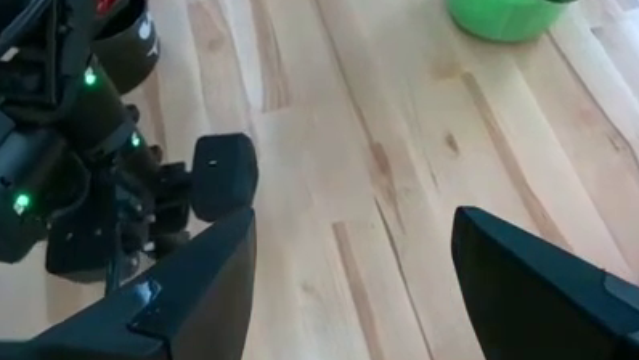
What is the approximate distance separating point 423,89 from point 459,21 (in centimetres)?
8.4

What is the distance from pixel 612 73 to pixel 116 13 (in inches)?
18.34

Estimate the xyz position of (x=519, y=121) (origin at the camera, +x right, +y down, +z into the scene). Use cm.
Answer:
(18.6, -5.5, 48.2)

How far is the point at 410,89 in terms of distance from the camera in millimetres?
507

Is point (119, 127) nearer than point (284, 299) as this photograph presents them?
Yes

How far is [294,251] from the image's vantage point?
1.482 feet

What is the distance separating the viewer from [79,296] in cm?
45.1

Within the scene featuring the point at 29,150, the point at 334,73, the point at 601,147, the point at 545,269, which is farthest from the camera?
the point at 334,73

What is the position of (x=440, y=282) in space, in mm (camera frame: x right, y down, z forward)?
(99, 82, 431)

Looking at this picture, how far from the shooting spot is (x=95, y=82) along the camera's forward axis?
29.4cm

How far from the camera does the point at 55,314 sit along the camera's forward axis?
17.62 inches

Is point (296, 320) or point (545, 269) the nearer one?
point (545, 269)

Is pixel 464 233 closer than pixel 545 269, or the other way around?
pixel 545 269

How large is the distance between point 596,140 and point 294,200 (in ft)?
0.910

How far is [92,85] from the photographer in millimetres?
292

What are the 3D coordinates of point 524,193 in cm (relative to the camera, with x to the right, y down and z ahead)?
(17.8, 1.1, 45.4)

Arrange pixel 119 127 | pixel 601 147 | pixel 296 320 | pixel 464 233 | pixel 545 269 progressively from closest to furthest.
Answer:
pixel 545 269
pixel 464 233
pixel 119 127
pixel 296 320
pixel 601 147

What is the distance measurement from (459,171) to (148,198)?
0.873ft

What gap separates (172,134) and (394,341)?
28.1cm

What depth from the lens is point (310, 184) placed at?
47.6 centimetres

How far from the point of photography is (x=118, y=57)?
0.476m

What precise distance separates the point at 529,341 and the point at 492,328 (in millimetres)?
12

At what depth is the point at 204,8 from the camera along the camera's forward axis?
575mm
